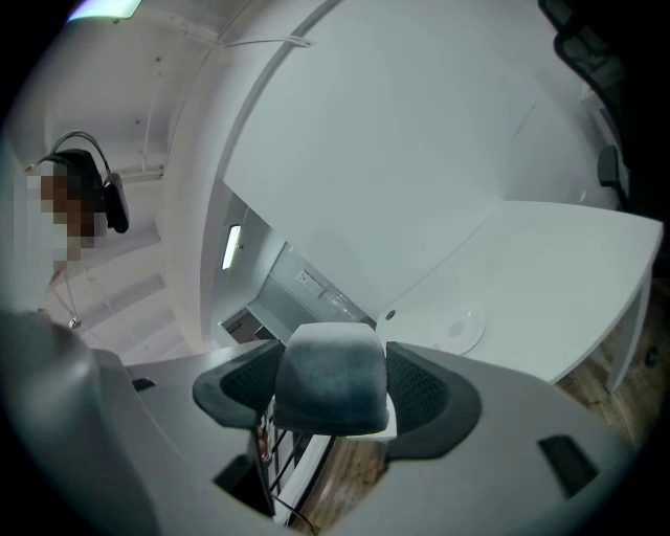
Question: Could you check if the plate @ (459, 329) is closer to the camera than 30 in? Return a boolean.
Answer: true

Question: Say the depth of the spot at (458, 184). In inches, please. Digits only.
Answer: 19.1

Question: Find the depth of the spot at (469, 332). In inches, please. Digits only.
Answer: 10.7

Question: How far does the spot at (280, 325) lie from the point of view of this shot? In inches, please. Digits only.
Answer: 196.7

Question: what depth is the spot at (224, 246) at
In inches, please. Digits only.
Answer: 112.2

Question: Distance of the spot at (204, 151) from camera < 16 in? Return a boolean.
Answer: false

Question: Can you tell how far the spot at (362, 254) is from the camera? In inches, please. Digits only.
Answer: 29.3

